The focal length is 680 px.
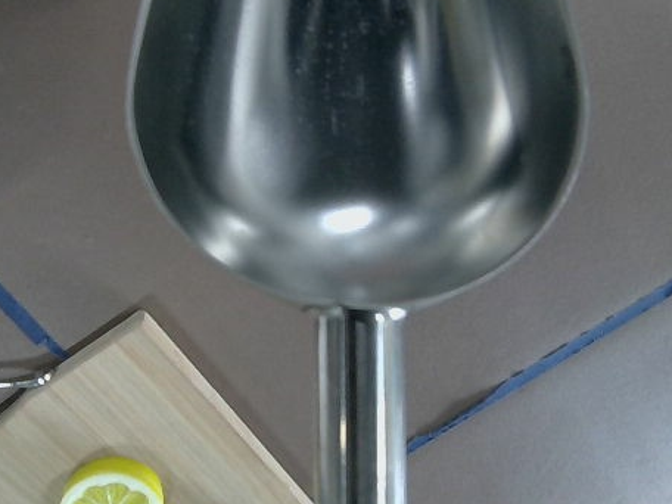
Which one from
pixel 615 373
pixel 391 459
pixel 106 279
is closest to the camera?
pixel 391 459

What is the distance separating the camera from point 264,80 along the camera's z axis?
0.116 m

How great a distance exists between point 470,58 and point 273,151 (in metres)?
0.038

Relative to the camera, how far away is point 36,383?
0.366 m

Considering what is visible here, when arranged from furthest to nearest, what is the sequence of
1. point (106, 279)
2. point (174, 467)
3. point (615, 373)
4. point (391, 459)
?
point (615, 373) > point (174, 467) > point (106, 279) > point (391, 459)

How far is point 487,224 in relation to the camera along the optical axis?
121 mm

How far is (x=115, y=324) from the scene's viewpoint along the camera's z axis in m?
0.379

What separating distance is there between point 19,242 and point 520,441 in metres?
0.337

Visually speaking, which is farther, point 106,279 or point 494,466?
point 494,466

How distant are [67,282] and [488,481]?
305mm

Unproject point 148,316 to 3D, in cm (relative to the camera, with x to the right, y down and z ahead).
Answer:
(-10.6, 3.6, 37.7)

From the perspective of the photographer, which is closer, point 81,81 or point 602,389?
point 81,81

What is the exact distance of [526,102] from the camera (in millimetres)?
124

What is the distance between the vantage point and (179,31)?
0.395ft

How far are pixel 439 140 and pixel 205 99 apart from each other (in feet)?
0.133

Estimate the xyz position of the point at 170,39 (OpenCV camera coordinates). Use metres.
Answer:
(-0.029, -0.038, 0.121)

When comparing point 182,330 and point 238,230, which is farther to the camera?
point 182,330

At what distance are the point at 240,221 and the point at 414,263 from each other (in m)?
0.030

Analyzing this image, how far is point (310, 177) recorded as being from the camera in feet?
0.374

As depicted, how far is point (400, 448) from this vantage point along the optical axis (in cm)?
11.1

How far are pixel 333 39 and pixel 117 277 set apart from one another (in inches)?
11.25

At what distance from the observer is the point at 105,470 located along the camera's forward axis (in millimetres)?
375

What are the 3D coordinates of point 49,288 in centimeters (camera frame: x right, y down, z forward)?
(-15.7, 2.0, 36.5)
